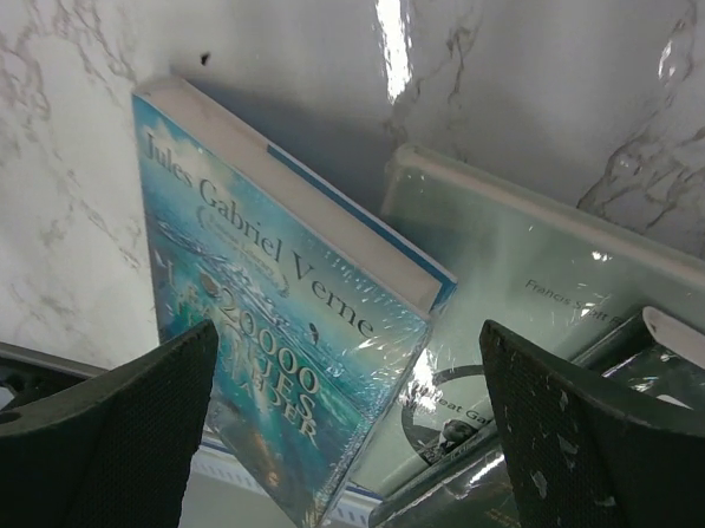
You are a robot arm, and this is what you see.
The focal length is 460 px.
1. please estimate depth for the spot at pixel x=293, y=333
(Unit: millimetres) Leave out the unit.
180
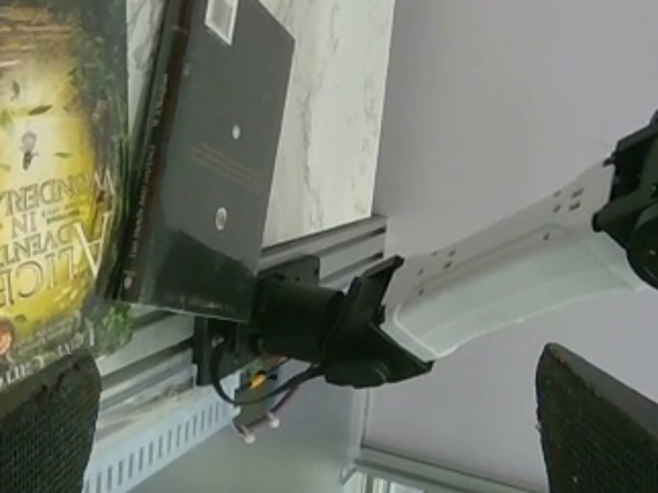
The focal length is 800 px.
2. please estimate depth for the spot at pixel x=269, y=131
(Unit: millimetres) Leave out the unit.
580
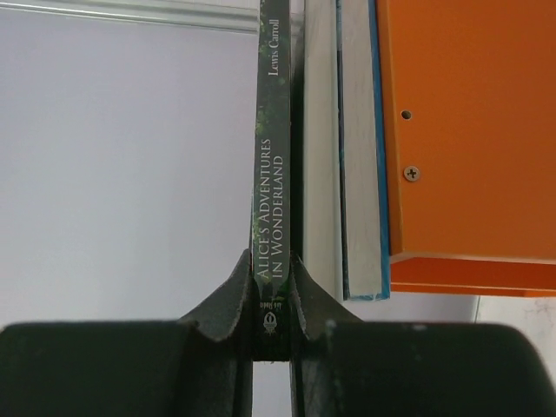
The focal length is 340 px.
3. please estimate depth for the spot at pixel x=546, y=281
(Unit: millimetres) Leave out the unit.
335
